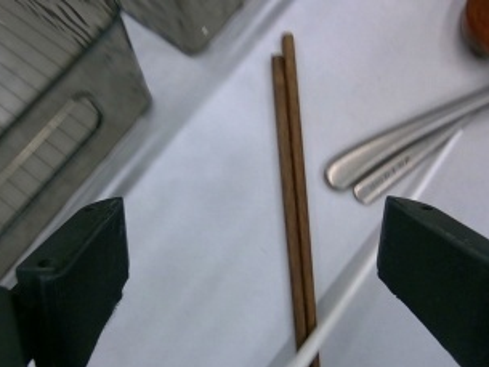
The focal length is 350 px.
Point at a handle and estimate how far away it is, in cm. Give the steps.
Position in the image: (374, 151)
Edges: (329, 180), (487, 88)
Span in the image = sqrt((487 - 329)**2 + (180 - 88)**2) = 183 px
Physical span ~ 10.6 cm
Distance from the camera = focal length * physical span / span in the image = 350 * 10.6 / 183 = 20.3 cm
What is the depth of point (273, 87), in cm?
21.3
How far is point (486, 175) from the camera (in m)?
0.20
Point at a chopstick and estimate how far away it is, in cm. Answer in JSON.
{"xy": [284, 63], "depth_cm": 21.3}
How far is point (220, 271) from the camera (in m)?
0.19
